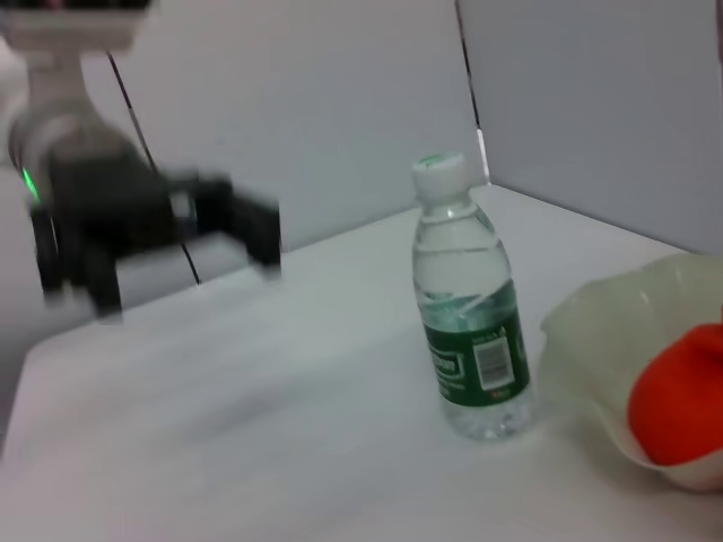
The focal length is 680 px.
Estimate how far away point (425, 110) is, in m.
0.86
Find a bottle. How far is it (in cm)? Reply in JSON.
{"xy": [463, 273], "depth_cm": 39.3}
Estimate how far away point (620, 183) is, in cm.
66.3
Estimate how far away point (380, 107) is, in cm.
84.3
